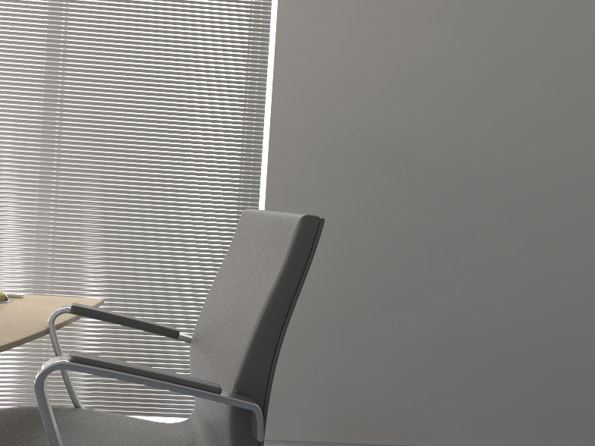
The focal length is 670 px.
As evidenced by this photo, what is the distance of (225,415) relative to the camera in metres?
1.30

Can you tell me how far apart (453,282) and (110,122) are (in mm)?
1679

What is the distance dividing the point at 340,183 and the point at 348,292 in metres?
0.48

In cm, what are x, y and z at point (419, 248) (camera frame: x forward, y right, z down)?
(300, 54, 11)

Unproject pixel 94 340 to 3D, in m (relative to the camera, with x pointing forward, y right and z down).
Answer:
(2.97, -0.90, 0.52)

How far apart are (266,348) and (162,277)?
179 centimetres

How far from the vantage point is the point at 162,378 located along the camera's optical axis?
117cm

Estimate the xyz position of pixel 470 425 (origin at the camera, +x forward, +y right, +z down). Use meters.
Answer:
(3.05, 0.78, 0.91)

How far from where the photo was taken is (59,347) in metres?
1.63

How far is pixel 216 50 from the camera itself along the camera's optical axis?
2973 mm

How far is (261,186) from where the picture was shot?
121 inches

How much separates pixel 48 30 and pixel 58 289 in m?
1.13

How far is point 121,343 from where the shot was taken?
298 cm

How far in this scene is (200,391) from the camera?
119 centimetres

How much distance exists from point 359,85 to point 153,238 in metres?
1.13

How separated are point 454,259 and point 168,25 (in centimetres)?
164

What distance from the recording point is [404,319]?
3.01 meters

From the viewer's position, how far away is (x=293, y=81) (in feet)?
9.64
